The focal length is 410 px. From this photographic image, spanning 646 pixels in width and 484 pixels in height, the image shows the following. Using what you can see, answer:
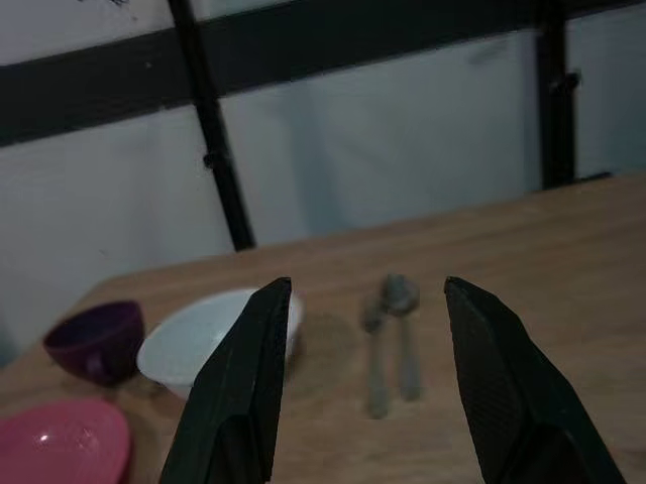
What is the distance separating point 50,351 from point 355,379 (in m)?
0.279

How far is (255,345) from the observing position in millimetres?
77

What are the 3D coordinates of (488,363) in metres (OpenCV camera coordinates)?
(0.032, 0.025, 0.080)

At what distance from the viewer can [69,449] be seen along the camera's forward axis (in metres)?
0.317

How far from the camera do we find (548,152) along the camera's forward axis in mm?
977

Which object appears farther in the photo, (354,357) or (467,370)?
(354,357)

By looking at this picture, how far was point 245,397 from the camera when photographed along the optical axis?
67 millimetres

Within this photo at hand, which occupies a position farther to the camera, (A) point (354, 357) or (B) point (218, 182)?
(B) point (218, 182)

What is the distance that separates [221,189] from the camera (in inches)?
39.93

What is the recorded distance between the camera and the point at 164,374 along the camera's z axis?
348mm

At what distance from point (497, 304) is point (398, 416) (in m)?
0.224

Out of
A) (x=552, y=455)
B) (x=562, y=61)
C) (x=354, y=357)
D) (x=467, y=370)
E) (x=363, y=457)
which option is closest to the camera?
(x=552, y=455)

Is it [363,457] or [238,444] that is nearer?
[238,444]

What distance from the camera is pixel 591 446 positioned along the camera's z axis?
60 mm

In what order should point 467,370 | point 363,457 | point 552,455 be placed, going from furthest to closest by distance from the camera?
point 363,457 > point 467,370 > point 552,455

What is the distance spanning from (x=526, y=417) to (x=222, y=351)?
0.175 ft

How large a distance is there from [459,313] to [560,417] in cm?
3.6

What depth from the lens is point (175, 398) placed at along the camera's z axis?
0.355m

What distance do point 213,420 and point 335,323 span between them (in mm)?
354

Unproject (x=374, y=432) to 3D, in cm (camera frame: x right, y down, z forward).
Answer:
(3.5, 13.3, 27.6)

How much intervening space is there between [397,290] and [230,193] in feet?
2.270

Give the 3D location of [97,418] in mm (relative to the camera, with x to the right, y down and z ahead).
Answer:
(-186, 151, 334)

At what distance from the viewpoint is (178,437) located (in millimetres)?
63
